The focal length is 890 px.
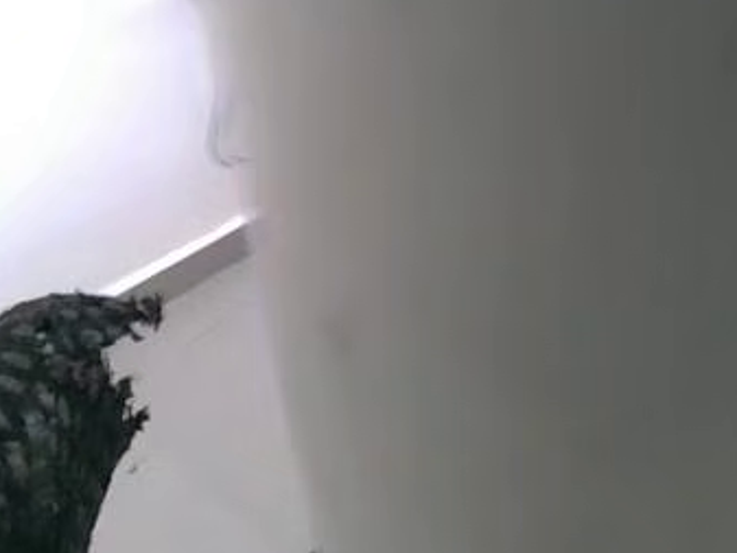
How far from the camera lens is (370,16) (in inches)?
3.12

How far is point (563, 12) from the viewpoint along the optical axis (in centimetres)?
7.1

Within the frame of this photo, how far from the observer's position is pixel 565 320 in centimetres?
8.3

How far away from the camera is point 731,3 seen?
0.215 ft

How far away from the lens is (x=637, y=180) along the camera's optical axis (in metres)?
0.073

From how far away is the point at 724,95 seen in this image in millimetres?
69

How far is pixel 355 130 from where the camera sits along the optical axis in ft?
0.281

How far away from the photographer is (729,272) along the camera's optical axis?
0.075 meters

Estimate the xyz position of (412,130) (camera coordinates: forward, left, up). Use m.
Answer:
(0.082, -0.004, 0.013)

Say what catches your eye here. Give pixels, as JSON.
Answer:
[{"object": "table leg", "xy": [619, 254]}]
